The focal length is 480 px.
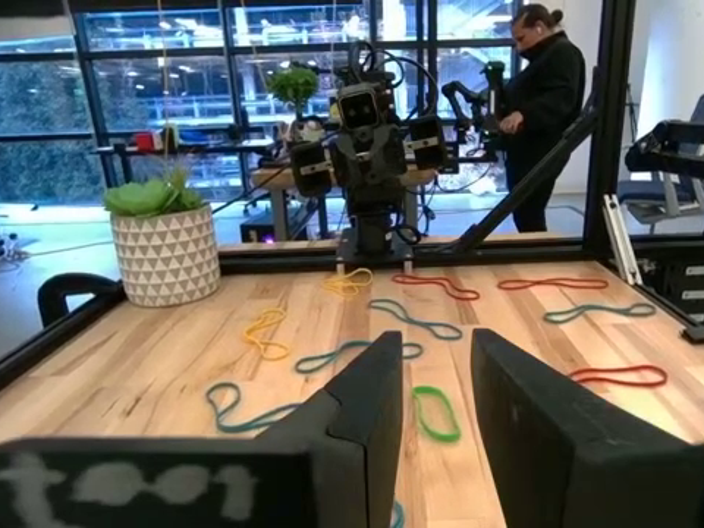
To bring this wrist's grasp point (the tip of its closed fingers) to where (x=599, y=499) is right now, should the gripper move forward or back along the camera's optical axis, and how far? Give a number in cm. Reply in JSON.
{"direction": "back", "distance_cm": 5.7}

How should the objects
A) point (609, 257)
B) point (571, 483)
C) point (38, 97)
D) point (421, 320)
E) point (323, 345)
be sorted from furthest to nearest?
1. point (38, 97)
2. point (609, 257)
3. point (421, 320)
4. point (323, 345)
5. point (571, 483)

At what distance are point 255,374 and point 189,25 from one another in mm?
4048

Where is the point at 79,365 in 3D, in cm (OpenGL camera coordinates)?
(-28.8, -10.9, -53.2)

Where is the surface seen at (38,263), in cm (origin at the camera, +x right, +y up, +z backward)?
(-236.3, 0.4, -382.2)

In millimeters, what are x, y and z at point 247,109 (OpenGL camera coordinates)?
(-843, 1262, -3981)

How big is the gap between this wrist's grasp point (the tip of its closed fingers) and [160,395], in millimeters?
422

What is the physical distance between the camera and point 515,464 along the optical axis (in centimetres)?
7.6

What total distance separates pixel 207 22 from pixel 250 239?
204.6 centimetres

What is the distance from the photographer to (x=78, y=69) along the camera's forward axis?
3.964 m

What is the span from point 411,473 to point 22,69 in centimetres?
478.1

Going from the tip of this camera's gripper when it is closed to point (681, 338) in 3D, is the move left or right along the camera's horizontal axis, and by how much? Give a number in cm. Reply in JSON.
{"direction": "right", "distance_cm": 34.1}

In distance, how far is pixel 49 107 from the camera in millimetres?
4054

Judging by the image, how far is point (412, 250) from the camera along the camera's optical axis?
2.590 ft

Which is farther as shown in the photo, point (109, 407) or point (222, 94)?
point (222, 94)

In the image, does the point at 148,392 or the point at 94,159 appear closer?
the point at 148,392

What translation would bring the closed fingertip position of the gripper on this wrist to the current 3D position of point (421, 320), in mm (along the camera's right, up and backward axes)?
(66, -49, -469)

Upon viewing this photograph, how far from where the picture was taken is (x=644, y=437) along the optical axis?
57 millimetres

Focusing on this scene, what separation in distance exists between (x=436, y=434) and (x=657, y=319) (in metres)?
0.346

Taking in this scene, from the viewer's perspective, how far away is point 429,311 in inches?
23.80

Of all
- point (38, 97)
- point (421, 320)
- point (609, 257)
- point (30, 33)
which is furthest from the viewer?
point (38, 97)

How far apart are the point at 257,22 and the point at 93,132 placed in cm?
162.4

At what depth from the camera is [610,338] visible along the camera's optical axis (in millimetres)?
499

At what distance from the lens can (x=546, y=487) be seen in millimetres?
65

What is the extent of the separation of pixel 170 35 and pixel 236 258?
372.2cm

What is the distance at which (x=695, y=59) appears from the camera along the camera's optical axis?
11.108ft

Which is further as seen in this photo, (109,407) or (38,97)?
(38,97)
